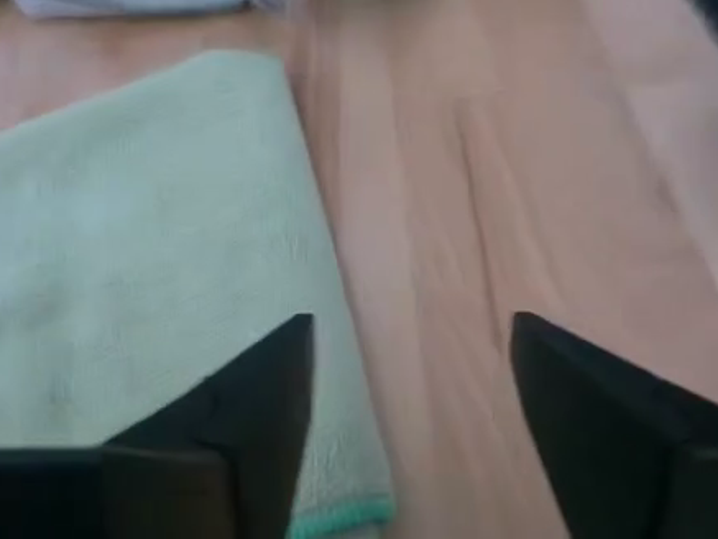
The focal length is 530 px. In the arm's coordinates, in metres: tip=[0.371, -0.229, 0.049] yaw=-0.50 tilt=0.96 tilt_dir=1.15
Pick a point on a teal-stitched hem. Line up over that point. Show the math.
Teal-stitched hem: at (372, 511)
Where the gripper would land: (423, 421)
Offset right in the image: about -0.014 m
Offset up in the image: about -0.024 m
Image right, in the arm's axes = (cos(yaw), sin(yaw)) = (cos(-0.50), sin(-0.50)) = (0.878, -0.479)
Image up, in the arm's axes = (-sin(yaw), cos(yaw)) = (0.479, 0.878)
Move = offset right * image right + offset up * image up = -0.014 * (0.878, -0.479) + (-0.024) * (0.479, 0.878) = (-0.024, -0.014) m
Target = tip + move = (0.371, -0.229) + (-0.024, -0.014) = (0.347, -0.243) m
Distance to move = sqrt((-0.024)^2 + (-0.014)^2) = 0.028 m
Lined up to begin with (within 0.02 m)? 0.028 >= 0.02, so no
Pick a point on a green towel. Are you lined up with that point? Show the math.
Green towel: at (91, 253)
Where the gripper would land: (423, 421)
Offset right in the image: about -0.127 m
Offset up in the image: about 0.071 m
Image right, in the arm's axes = (cos(yaw), sin(yaw)) = (cos(-0.50), sin(-0.50)) = (0.878, -0.479)
Image up, in the arm's axes = (-sin(yaw), cos(yaw)) = (0.479, 0.878)
Move = offset right * image right + offset up * image up = -0.127 * (0.878, -0.479) + 0.071 * (0.479, 0.878) = (-0.077, 0.123) m
Target = tip + move = (0.371, -0.229) + (-0.077, 0.123) = (0.294, -0.106) m
Distance to move = sqrt((-0.077)^2 + 0.123^2) = 0.145 m
Lined up (within 0.02 m)? 0.145 >= 0.02, so no
